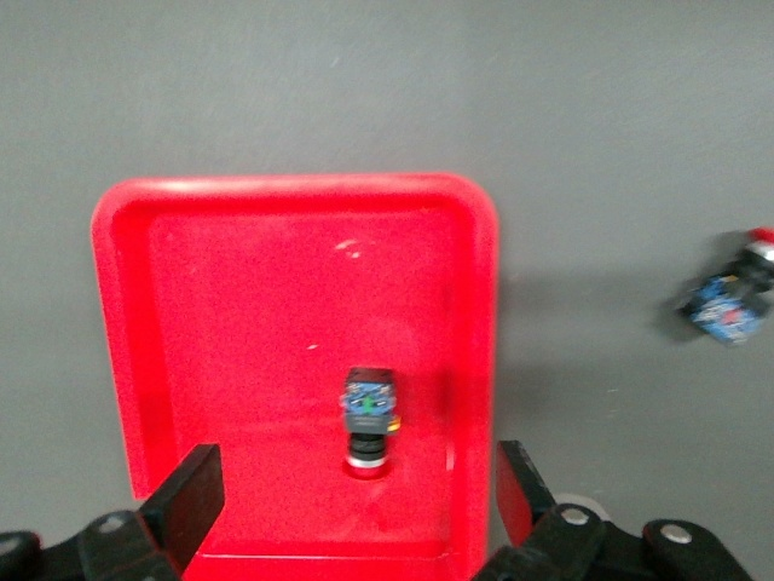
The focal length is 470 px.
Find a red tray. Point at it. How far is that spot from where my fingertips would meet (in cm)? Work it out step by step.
Where the fingertips would meet: pixel (361, 473), depth ≈ 16.4 cm
Red tray: pixel (248, 289), depth ≈ 33.8 cm
Ahead = object depth - fingertip depth = 33.8 - 16.4 = 17.4 cm
Right of the fingertips ≈ -9.2 cm
Down from the fingertips ≈ -6.6 cm
Total distance = sqrt(ahead^2 + right^2 + down^2) = sqrt(17.4^2 + (-9.2)^2 + (-6.6)^2) = 20.8 cm
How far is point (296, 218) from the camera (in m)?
0.325
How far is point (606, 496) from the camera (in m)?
0.371
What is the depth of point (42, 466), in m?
0.379
